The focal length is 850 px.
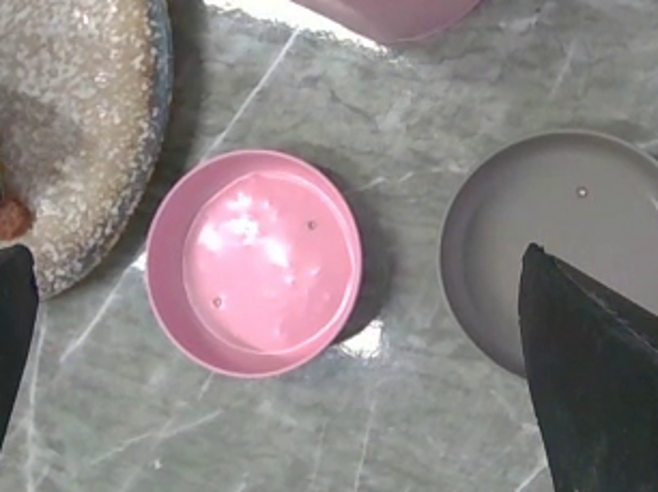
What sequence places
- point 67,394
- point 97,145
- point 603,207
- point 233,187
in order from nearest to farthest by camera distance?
point 603,207 < point 233,187 < point 97,145 < point 67,394

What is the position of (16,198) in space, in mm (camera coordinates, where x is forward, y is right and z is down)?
(490, -184, -28)

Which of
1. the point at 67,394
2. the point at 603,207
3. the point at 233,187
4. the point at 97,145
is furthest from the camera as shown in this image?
the point at 67,394

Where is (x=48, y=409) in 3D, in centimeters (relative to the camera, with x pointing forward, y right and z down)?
(50.8, -16.7, 9.7)

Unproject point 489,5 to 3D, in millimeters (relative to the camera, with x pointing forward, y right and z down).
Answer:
(398, 76, -115)

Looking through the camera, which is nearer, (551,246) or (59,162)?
(551,246)

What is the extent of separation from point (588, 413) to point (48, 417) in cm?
44.9

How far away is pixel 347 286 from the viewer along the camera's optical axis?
426 millimetres

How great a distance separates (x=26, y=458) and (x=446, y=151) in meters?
0.314

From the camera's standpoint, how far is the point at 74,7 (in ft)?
1.542

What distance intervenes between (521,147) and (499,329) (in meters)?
0.084

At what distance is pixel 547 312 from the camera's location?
0.134 m

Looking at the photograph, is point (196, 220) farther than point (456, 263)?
Yes

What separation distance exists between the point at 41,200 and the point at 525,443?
0.295 meters

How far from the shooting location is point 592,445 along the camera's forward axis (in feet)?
0.375

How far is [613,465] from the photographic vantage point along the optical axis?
0.349 feet

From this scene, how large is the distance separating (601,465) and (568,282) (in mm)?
26

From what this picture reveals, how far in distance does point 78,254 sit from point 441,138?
214 millimetres

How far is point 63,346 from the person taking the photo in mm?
501

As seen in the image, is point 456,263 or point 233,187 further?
point 233,187

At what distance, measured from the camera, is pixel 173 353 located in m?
0.475

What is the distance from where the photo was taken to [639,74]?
37.7 cm

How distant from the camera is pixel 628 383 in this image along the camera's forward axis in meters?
0.100
